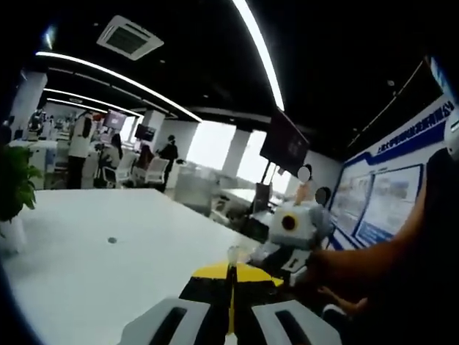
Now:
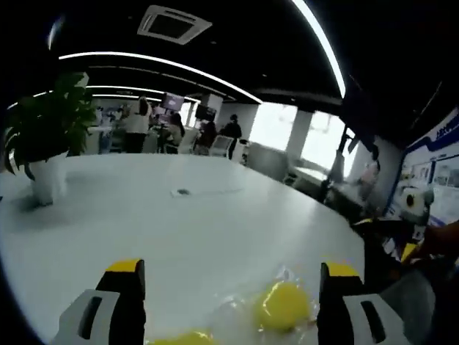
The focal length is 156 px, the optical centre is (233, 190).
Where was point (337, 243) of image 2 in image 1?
hidden
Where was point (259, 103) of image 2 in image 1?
[199, 122]
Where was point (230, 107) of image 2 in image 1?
[171, 124]
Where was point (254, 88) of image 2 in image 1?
[195, 107]
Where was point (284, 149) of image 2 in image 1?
[221, 168]
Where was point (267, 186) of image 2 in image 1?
[188, 222]
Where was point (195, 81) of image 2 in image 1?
[140, 97]
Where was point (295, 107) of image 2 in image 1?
[234, 126]
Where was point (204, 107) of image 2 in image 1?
[144, 127]
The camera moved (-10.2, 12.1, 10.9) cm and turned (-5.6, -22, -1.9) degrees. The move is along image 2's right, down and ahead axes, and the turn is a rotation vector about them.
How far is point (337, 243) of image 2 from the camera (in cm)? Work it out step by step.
Match in image 1: hidden, so can't triangulate
Depth by eye ≈ 41.6 cm
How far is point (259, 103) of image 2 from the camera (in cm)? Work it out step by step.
Match in image 1: (199, 122)
Lens distortion: too large to triangulate
Depth by eye ≈ 510.6 cm
